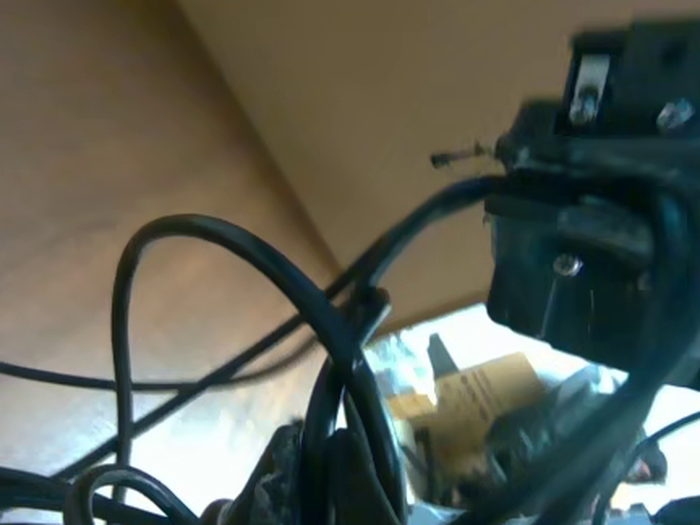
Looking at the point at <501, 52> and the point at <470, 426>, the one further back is the point at <470, 426>.
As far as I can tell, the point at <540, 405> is 2597 millimetres from the camera.
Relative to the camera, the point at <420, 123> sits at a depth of 837 millimetres.
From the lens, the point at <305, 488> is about 73 millimetres away.
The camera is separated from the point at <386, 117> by 843 millimetres.
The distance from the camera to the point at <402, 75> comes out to 814 millimetres.
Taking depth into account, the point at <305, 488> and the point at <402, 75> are 811 millimetres apart.
